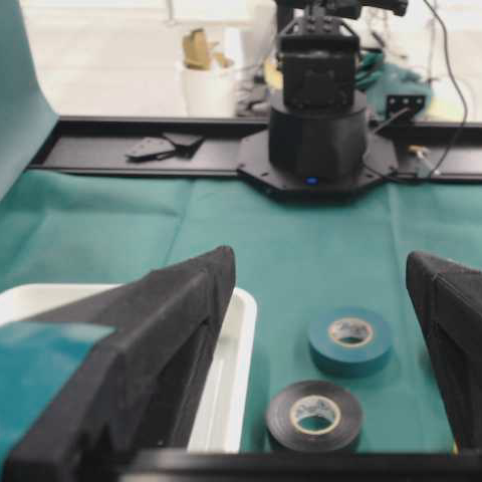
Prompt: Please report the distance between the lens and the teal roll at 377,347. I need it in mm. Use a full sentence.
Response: Seen from the camera, the teal roll at 377,347 lies at a depth of 538 mm.

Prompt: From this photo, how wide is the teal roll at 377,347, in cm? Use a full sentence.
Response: Edge to edge, the teal roll at 377,347 spans 7.1 cm.

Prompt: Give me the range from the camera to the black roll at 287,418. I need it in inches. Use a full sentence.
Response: The distance between the lens and the black roll at 287,418 is 18.6 in.

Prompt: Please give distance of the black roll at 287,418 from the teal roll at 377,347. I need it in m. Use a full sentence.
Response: The vector from the black roll at 287,418 to the teal roll at 377,347 has a length of 0.106 m.

